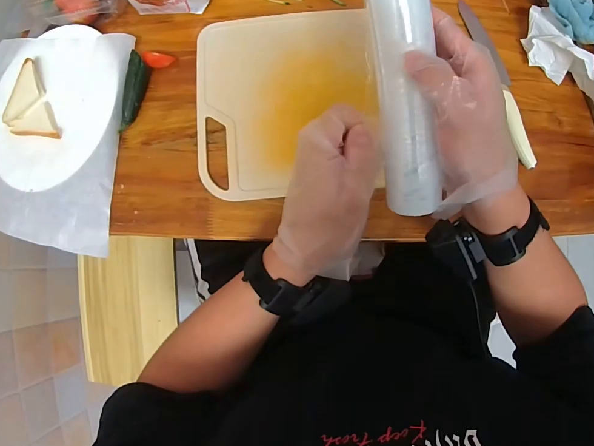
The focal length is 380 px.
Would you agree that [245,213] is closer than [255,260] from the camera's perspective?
No

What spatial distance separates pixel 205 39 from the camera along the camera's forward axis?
1.432 feet

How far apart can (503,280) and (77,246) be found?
50.2 centimetres

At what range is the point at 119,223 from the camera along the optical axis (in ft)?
1.430

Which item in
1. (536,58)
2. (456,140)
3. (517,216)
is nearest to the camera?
(456,140)

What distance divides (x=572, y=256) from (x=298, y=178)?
130.0cm

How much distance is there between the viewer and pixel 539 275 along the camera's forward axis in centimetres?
30.2

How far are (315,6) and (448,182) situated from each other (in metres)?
0.317

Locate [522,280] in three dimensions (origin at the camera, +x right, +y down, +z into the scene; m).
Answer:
(0.215, 0.060, 0.309)

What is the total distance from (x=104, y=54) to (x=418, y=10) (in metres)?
0.412

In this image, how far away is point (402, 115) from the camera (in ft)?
0.854

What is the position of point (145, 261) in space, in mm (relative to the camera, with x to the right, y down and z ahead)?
(-310, 83, 722)

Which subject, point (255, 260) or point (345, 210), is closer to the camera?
point (345, 210)

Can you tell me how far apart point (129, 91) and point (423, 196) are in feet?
1.216

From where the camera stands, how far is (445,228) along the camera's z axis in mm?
315

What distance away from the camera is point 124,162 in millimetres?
437

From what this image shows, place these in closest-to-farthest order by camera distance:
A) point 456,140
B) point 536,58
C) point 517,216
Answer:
point 456,140 → point 517,216 → point 536,58

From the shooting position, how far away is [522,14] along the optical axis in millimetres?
430

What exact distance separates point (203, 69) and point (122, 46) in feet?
0.397

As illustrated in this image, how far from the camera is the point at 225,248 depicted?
22.85 inches

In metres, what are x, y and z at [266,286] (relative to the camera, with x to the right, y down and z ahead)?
(-0.027, 0.056, 0.325)

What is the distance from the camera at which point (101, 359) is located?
70.8cm
